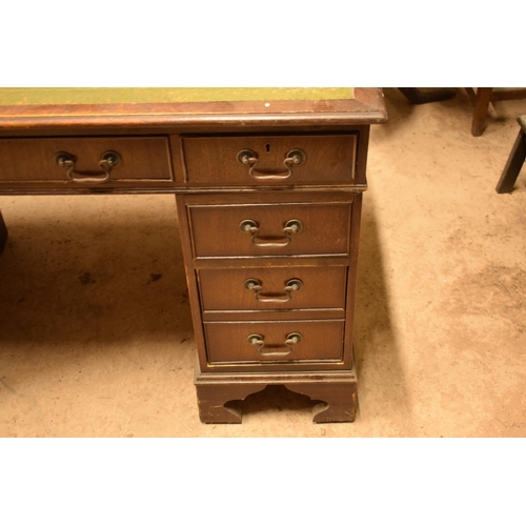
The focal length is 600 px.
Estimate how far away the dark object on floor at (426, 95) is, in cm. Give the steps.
Edge pixels: (399, 91), (456, 91)
Physical size ≈ 28.4 cm
Apparent size = 456 − 399 = 57 px
Distance = focal length × physical size ÷ apparent size = 600 × 28.4 ÷ 57 = 298.9 cm
